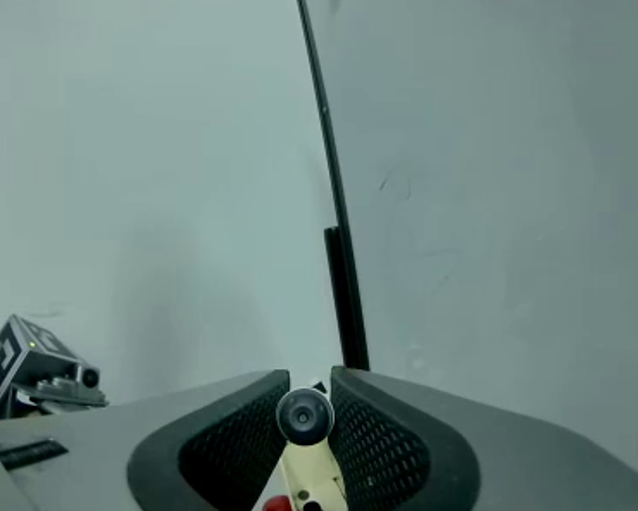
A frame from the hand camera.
Checking: how far is the marker at pixel [306, 418] from point [276, 49]? Use a full sentence. Between the marker at pixel [306, 418] and point [276, 49], the distance is 91.1 cm.
How far is the marker at pixel [306, 418] from where the picture was taken? Use a full sentence. The marker at pixel [306, 418] is at a depth of 8.9 cm.
Of point [304, 175] and point [437, 235], which sits deeper in the scene? Use a full sentence. Of the pair point [304, 175] and point [437, 235], the one farther out is point [304, 175].
How far off is point [359, 195] from whoever took this picture? Use a full sentence. From the viewpoint of this photo, point [359, 195] is 20.7 cm away.
Estimate the distance that separates point [278, 361] and point [437, 235]. Use a full sentence. The direct distance between point [278, 361] and point [437, 235] works out to 65.5 cm.
Along the viewing direction, how far away is point [276, 49]? Use a full sentence. From where the picture was taken, point [276, 49] is about 66.2 cm away.
distance from camera to point [400, 363]? Use a full sentence. The z-distance from the camera to point [400, 363] is 18.8 cm.
